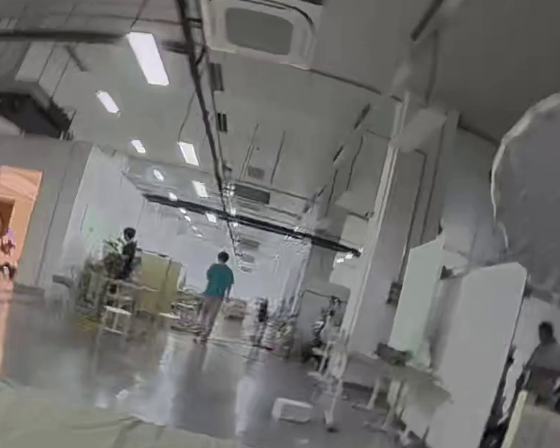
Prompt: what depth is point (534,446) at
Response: approx. 110cm

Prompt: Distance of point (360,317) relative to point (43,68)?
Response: approx. 699cm

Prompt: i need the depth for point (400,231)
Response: approx. 663cm

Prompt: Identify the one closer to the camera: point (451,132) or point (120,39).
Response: point (120,39)

